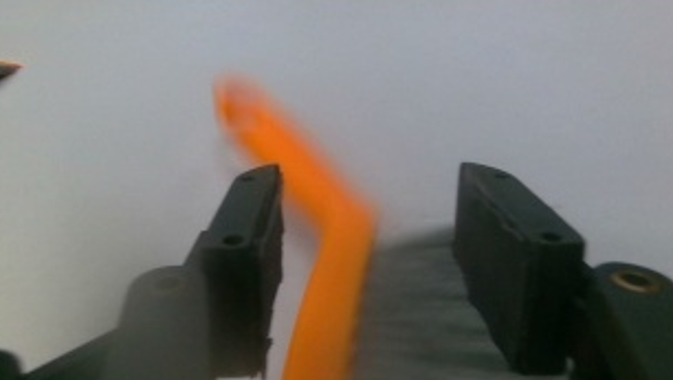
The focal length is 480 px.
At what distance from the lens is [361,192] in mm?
198

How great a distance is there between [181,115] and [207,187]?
0.220ft

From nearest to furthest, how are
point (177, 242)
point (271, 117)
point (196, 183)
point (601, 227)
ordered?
point (601, 227) < point (177, 242) < point (196, 183) < point (271, 117)

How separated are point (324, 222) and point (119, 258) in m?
0.082

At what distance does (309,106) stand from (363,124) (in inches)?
1.36

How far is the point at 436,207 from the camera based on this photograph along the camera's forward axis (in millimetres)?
185

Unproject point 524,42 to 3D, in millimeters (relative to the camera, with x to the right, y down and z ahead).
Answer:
(104, -81, 262)

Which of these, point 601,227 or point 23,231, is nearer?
point 601,227

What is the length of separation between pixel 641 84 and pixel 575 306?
19.7 cm

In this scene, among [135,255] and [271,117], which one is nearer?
[135,255]

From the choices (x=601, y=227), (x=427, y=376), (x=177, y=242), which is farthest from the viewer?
(x=177, y=242)

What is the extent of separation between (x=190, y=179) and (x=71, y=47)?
0.209 meters

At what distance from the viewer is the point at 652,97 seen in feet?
0.708

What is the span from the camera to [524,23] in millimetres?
277

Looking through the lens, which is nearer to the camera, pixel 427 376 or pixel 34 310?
pixel 427 376

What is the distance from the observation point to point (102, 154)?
24.0 cm

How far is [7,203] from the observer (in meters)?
0.222

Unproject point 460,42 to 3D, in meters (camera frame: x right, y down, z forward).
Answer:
(0.071, -0.085, 0.272)

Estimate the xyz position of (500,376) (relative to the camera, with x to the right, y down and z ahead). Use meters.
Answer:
(0.046, 0.053, 0.137)

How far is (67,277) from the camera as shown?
18.4 centimetres

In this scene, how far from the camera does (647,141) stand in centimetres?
19.6

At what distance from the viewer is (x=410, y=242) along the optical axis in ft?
0.575

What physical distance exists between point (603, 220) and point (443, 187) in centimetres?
5.7
